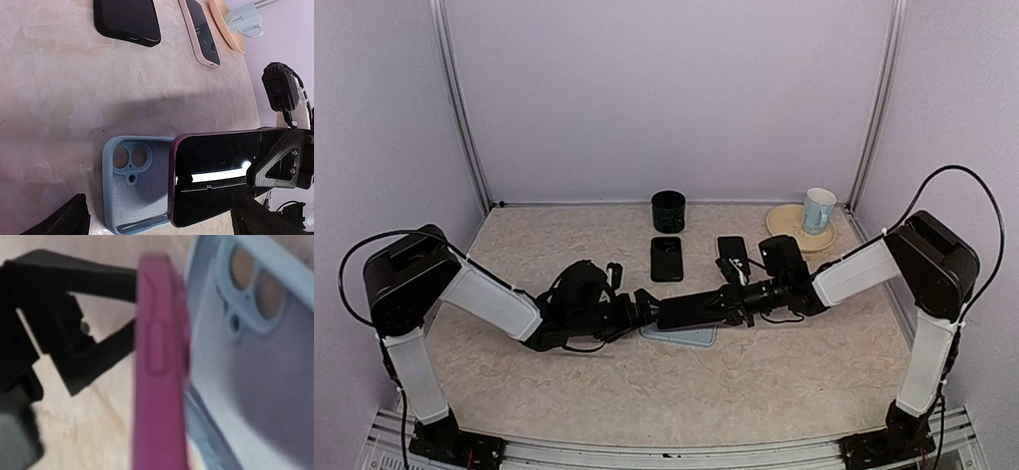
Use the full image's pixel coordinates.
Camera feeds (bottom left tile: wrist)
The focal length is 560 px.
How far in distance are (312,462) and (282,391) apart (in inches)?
0.92

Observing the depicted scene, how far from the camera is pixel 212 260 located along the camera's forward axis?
0.188 m

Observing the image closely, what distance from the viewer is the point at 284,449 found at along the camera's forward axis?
6.37 inches

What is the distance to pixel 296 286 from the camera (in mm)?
137

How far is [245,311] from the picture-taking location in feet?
0.578

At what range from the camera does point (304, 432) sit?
15.4 centimetres

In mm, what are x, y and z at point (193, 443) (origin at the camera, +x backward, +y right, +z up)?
(-203, 13, -34)

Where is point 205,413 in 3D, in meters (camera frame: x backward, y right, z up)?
(-0.200, 0.018, -0.022)

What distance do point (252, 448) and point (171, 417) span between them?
106mm

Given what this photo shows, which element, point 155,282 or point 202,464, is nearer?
point 155,282

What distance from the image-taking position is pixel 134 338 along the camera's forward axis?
9.01 inches

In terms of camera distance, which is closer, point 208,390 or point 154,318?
point 154,318

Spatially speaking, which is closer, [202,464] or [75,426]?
[202,464]

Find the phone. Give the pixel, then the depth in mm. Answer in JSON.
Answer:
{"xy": [162, 450], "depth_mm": 73}

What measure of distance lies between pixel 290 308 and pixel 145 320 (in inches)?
2.72

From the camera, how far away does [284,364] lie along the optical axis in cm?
16.1

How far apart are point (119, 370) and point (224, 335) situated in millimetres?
97

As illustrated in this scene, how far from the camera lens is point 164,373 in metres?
0.088
